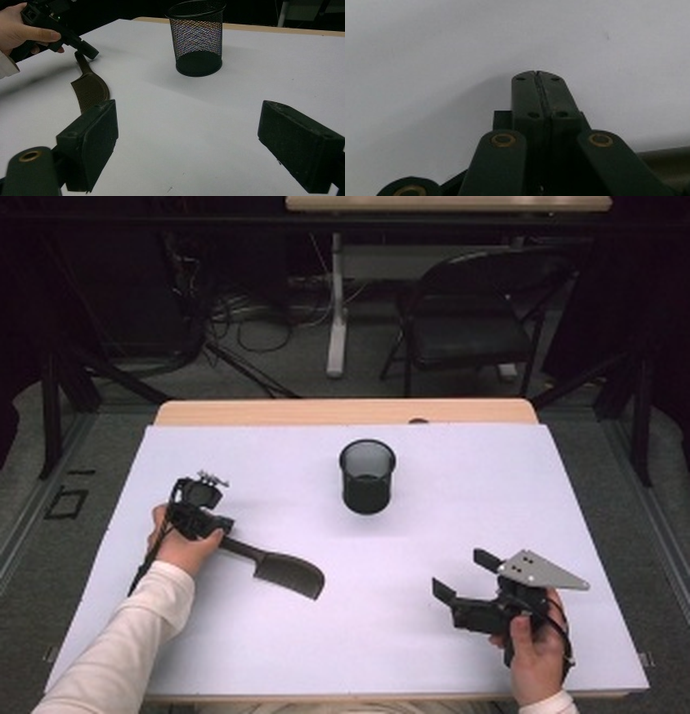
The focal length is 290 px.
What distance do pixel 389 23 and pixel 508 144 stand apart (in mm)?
83

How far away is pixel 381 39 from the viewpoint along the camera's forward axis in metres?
0.12

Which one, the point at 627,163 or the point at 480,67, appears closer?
the point at 627,163

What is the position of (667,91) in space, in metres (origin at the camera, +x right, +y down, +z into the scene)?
(0.062, -0.003, 0.120)

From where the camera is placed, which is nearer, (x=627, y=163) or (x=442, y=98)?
(x=627, y=163)

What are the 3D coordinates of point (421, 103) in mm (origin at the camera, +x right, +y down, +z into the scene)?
(-38, 2, 115)

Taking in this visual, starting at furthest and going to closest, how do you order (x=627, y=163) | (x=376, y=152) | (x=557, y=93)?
(x=376, y=152) → (x=557, y=93) → (x=627, y=163)

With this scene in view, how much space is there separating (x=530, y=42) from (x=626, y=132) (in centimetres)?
5.4

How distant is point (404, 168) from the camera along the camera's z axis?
4.35 inches

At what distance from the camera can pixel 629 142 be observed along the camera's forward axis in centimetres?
11.6

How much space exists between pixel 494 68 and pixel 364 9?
0.199 ft

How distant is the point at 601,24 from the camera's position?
0.405 feet

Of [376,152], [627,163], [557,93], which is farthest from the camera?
[376,152]

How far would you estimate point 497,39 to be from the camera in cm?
12.1

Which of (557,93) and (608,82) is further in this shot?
(608,82)

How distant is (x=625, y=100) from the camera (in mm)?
118

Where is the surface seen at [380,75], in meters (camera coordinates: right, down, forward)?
(-0.056, -0.009, 0.116)

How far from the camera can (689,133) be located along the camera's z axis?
11.7cm

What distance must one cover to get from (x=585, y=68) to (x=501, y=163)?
0.07 meters

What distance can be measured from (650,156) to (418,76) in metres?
0.09

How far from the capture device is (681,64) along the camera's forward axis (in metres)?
0.12

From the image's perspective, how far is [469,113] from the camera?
4.53 inches

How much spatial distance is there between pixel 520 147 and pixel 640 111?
0.07 m
